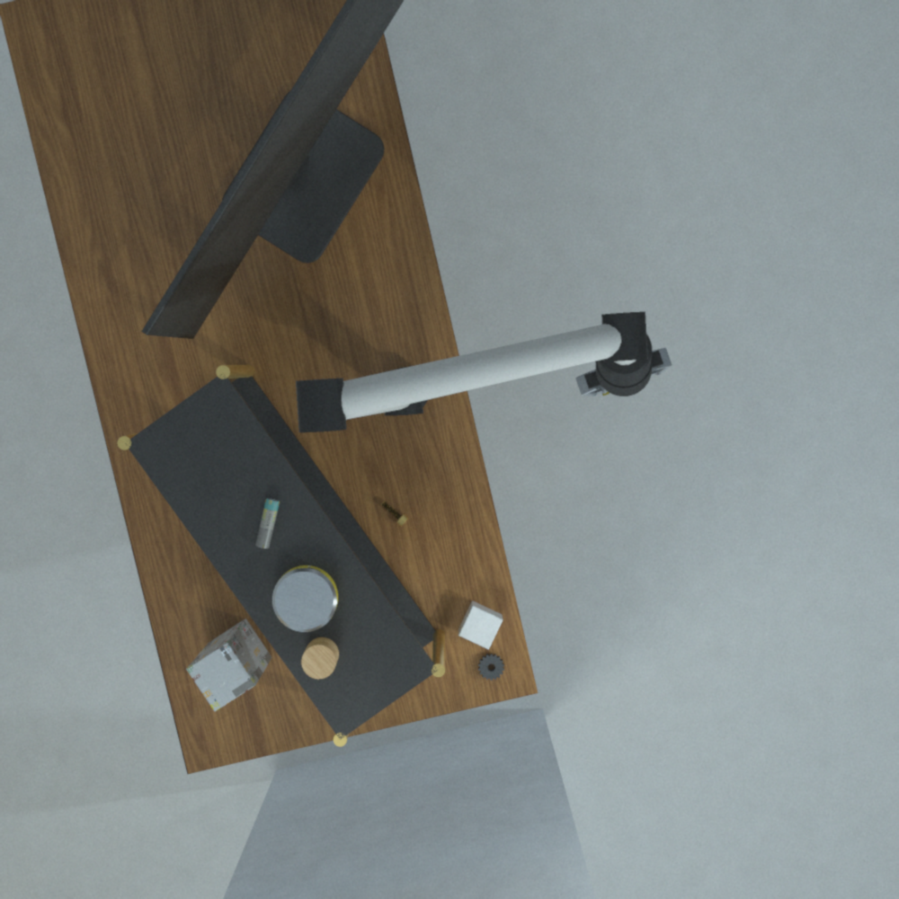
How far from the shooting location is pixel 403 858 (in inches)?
97.49

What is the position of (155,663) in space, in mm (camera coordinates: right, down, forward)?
(-609, 442, 3250)

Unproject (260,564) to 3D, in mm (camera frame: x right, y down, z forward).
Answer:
(-253, 153, 2100)

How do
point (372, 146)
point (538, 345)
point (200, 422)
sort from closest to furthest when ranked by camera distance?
point (538, 345), point (200, 422), point (372, 146)

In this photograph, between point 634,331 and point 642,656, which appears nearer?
point 634,331

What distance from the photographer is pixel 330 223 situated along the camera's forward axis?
2334mm

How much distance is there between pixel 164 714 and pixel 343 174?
1.400 m

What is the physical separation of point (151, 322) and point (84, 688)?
1.556 m

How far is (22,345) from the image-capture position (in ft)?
10.538

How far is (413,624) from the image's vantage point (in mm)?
2369

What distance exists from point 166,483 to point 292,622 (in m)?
0.251

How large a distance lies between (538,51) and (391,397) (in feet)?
5.219

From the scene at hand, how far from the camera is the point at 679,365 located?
3218 mm

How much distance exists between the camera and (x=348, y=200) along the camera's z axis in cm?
233.2

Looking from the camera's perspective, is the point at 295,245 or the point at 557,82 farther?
the point at 557,82

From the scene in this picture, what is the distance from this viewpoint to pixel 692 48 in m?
3.182

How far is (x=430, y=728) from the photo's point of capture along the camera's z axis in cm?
325.9
